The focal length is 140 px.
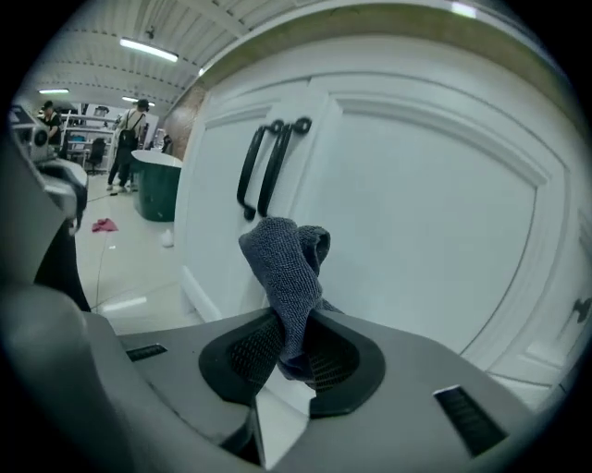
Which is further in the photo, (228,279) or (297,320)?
(228,279)

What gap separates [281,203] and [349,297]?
0.108 m

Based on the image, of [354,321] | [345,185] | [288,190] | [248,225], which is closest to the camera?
[354,321]

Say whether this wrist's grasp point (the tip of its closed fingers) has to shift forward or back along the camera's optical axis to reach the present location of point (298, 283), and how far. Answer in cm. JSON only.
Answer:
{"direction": "back", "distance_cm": 2.4}

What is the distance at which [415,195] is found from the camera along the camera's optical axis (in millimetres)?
81

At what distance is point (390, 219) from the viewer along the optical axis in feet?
0.301

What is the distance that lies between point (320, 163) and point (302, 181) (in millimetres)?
23

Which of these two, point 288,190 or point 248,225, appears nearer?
point 288,190

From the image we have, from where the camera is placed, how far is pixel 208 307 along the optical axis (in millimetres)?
254

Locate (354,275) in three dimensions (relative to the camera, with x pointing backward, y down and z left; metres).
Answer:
(-0.109, 0.034, -0.048)

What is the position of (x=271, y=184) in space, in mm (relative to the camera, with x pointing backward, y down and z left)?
(-120, -46, 23)

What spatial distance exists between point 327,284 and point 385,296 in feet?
0.164

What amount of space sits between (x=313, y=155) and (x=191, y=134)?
1.241 feet

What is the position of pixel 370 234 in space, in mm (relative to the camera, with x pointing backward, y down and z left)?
(-100, -1, -57)

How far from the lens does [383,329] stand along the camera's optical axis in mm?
61

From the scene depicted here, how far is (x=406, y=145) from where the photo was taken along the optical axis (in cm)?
7.9

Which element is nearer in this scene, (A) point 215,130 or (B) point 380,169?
(B) point 380,169

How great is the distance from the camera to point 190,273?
302mm

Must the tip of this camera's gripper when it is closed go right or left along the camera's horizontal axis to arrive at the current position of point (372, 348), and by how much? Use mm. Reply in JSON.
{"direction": "right", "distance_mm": 40}

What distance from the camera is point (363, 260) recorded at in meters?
0.105

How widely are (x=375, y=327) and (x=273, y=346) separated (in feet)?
0.219

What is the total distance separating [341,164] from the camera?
106 mm

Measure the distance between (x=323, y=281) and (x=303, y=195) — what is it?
3.21 inches

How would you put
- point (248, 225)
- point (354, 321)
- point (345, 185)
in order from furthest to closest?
point (248, 225), point (345, 185), point (354, 321)

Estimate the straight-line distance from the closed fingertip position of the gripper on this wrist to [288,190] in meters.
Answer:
0.099

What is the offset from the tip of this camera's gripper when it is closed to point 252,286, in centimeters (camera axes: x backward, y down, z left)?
(-6.9, 1.6, 5.3)

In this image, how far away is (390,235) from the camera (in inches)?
3.65
